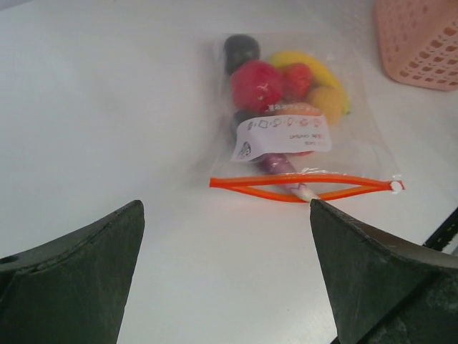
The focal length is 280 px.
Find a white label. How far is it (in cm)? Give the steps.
Pixel: (280, 132)
Edge pixels: (237, 141), (328, 129)
Span in the image = √((328 − 237)² + (141 − 129)²) = 92 px
Actual span ≈ 11.5 cm
Depth = focal length × actual span ÷ span in the image = 280 × 11.5 ÷ 92 = 35.0 cm
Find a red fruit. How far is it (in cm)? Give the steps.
Pixel: (256, 84)
Edge pixels: (231, 86), (282, 86)
Span in the image = 282 − 231 = 51 px
Actual span ≈ 7.1 cm
Depth = focal length × actual span ÷ span in the image = 280 × 7.1 ÷ 51 = 39.0 cm
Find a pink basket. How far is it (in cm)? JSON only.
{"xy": [417, 29], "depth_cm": 40.8}
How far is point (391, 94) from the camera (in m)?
0.481
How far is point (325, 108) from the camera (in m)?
0.406
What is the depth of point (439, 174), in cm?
42.9
